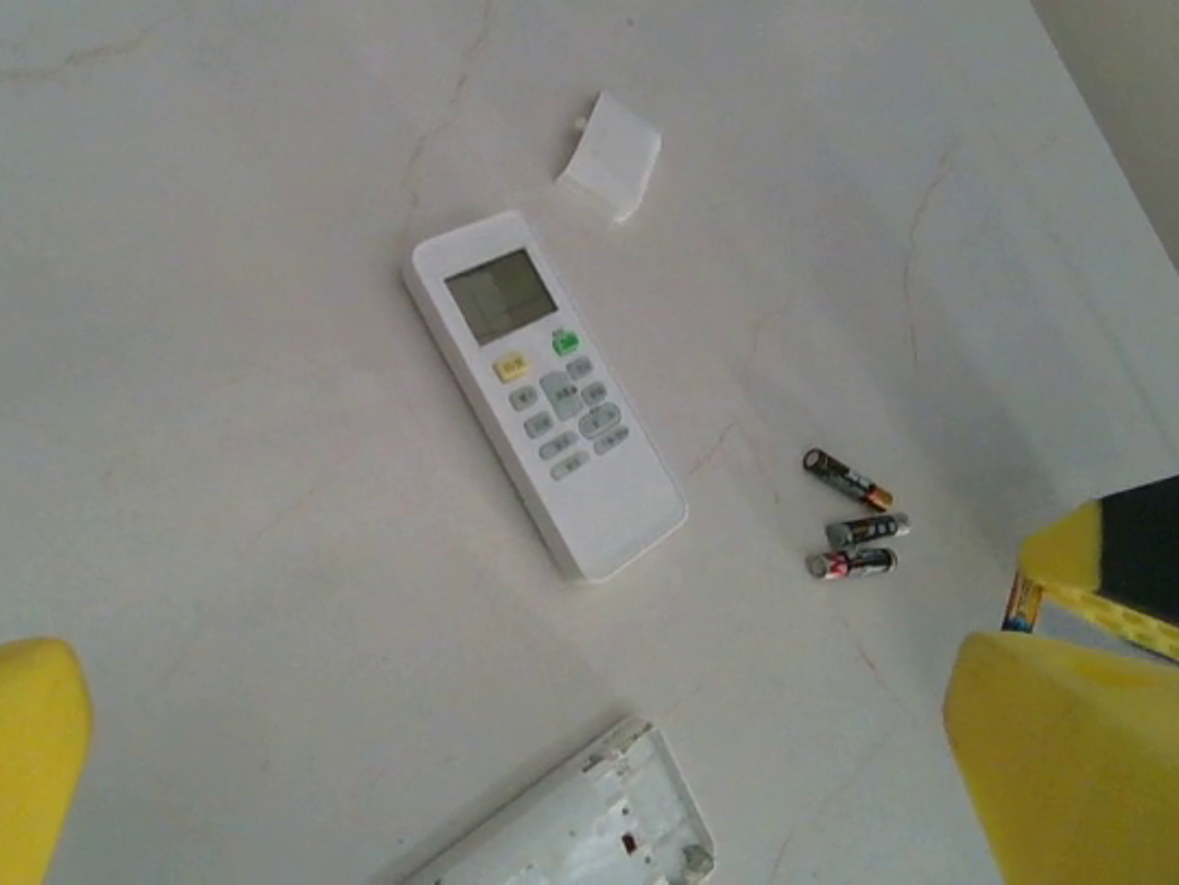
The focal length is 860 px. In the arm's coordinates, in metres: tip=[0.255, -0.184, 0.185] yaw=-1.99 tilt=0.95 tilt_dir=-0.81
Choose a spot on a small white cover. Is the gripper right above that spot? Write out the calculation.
Small white cover: pixel (612, 154)
Going straight down, the gripper lands at: (221, 708)
Error right in the picture ≈ 0.131 m
Error up in the picture ≈ 0.217 m
Picture right, in the arm's axes = (cos(yaw), sin(yaw)) = (cos(-1.99), sin(-1.99)) = (-0.407, -0.913)
Picture up, in the arm's axes = (-sin(yaw), cos(yaw)) = (0.913, -0.407)
Move = error right · picture right + error up · picture up = 0.131 · (-0.407, -0.913) + 0.217 · (0.913, -0.407) = (0.145, -0.208) m
New position = tip + move = (0.255, -0.184) + (0.145, -0.208) = (0.400, -0.392) m
Length of the move = √(0.145² + (-0.208)²) = 0.254 m
Lined up (within 0.02 m)? 0.254 ≥ 0.02, so no
